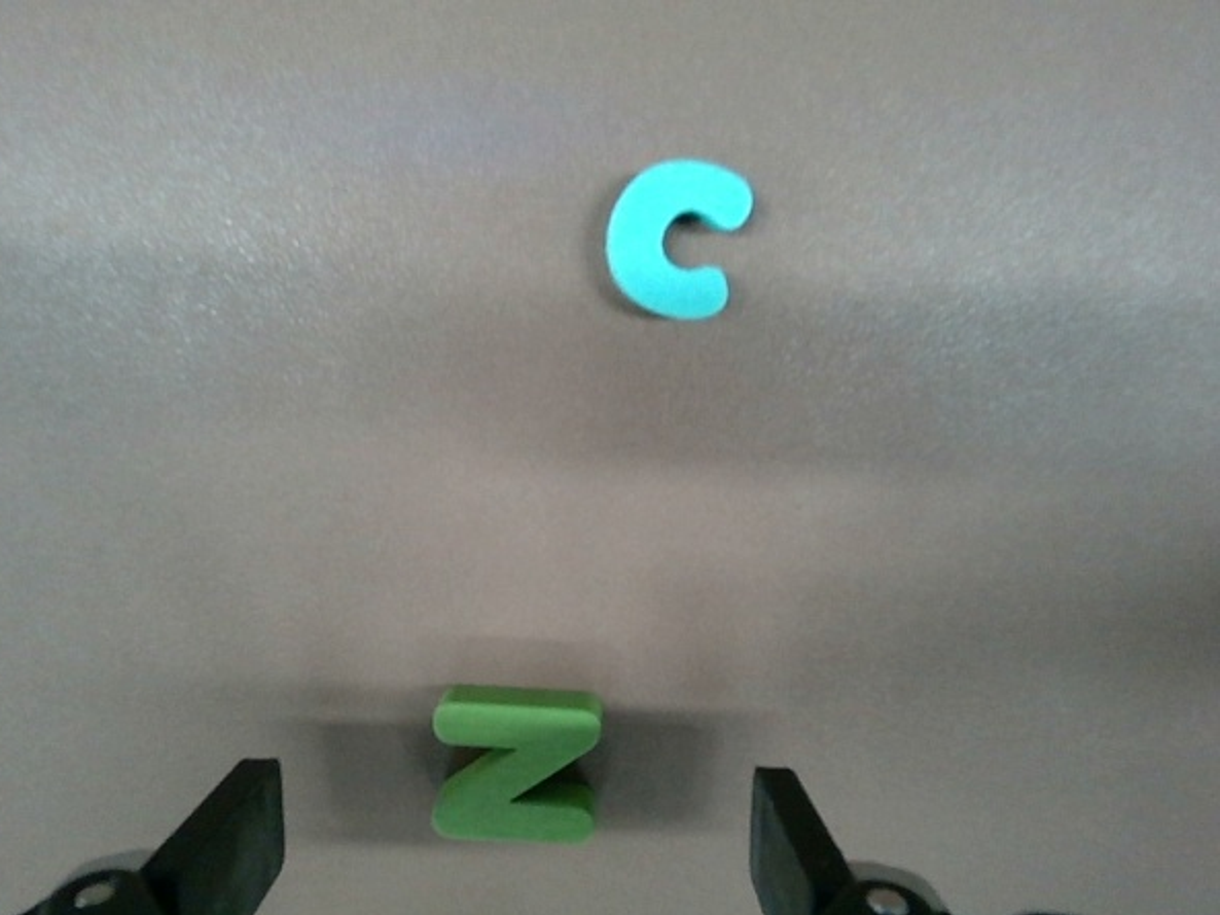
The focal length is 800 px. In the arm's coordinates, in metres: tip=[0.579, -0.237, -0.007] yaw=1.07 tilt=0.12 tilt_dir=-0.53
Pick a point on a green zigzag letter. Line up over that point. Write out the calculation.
Green zigzag letter: at (505, 796)
Spot straight below the gripper: (517, 803)
Offset right in the image ≈ -0.002 m
Offset up in the image ≈ 0.007 m
Image right, in the arm's axes = (cos(yaw), sin(yaw)) = (cos(1.07), sin(1.07)) = (0.480, 0.877)
Image up, in the arm's axes = (-sin(yaw), cos(yaw)) = (-0.877, 0.480)
Move = offset right * image right + offset up * image up = -0.002 * (0.480, 0.877) + 0.007 * (-0.877, 0.480) = (-0.007, 0.002) m
Goal = tip + move = (0.579, -0.237) + (-0.007, 0.002) = (0.572, -0.235) m
Length of the move = sqrt((-0.007)^2 + 0.002^2) = 0.007 m
Lined up to begin with (within 0.02 m)? 0.007 < 0.02, so yes
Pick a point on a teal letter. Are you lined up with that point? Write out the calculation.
Teal letter: at (673, 190)
Spot straight below the gripper: (517, 803)
Offset right in the image ≈ 0.031 m
Offset up in the image ≈ 0.117 m
Image right, in the arm's axes = (cos(yaw), sin(yaw)) = (cos(1.07), sin(1.07)) = (0.480, 0.877)
Image up, in the arm's axes = (-sin(yaw), cos(yaw)) = (-0.877, 0.480)
Move = offset right * image right + offset up * image up = 0.031 * (0.480, 0.877) + 0.117 * (-0.877, 0.480) = (-0.088, 0.083) m
Goal = tip + move = (0.579, -0.237) + (-0.088, 0.083) = (0.491, -0.154) m
Length of the move = sqrt((-0.088)^2 + 0.083^2) = 0.121 m
Lined up (within 0.02 m)? 0.121 >= 0.02, so no
